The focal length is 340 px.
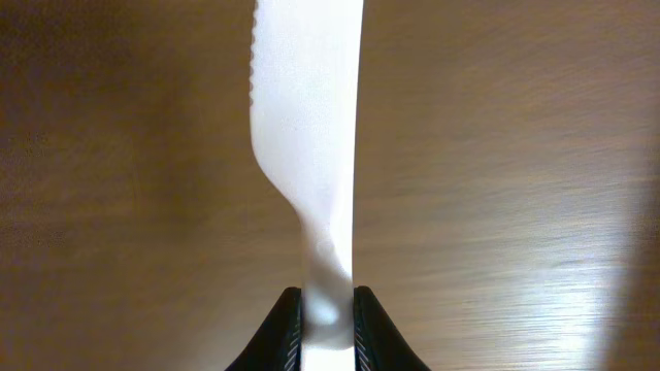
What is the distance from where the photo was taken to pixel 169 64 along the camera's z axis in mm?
157

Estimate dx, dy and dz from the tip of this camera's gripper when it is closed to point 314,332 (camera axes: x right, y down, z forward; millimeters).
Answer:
(-4, 9, 2)

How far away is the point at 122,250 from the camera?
17.8cm

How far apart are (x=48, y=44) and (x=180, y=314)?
0.150m

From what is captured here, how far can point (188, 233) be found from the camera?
0.175 m

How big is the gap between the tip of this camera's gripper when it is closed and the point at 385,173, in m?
0.086

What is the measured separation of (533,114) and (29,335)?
0.975 ft

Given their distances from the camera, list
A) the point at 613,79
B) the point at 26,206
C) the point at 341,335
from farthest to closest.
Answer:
the point at 26,206 > the point at 613,79 > the point at 341,335

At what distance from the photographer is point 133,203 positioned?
0.565 feet

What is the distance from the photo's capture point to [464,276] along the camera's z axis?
0.582 ft

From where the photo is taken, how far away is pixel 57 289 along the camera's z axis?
0.184 meters

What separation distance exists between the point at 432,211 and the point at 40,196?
0.203m

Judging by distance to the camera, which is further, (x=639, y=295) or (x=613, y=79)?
(x=639, y=295)

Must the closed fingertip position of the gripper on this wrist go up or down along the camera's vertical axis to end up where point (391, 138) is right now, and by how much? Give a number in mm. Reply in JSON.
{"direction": "up", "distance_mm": 57}

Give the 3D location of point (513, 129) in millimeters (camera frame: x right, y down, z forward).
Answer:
(87, -27, 160)

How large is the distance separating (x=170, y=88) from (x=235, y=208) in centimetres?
6.6

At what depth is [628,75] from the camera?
153 millimetres

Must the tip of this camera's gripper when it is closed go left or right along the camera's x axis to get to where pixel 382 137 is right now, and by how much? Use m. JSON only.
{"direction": "right", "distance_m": 0.025}

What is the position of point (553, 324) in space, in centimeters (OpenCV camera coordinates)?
(12.2, 7.6, 18.3)

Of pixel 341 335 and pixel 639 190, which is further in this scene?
pixel 639 190

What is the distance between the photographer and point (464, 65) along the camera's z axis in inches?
6.05

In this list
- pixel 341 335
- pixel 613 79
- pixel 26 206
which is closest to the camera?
pixel 341 335

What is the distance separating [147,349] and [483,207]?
202mm

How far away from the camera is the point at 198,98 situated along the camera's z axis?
0.160 metres

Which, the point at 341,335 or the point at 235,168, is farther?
the point at 235,168

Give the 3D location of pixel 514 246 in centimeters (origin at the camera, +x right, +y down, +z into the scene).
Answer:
(9.5, 3.1, 17.3)

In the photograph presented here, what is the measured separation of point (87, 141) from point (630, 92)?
0.263 metres
